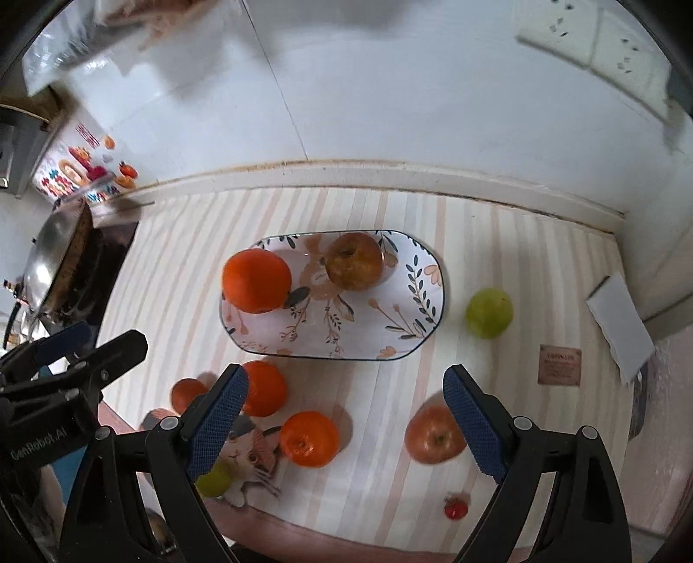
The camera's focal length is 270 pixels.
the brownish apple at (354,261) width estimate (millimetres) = 63
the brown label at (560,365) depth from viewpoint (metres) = 0.24
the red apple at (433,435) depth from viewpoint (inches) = 8
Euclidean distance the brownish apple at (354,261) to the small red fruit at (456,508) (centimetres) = 29
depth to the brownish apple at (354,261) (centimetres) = 27
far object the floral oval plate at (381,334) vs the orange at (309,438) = floral oval plate
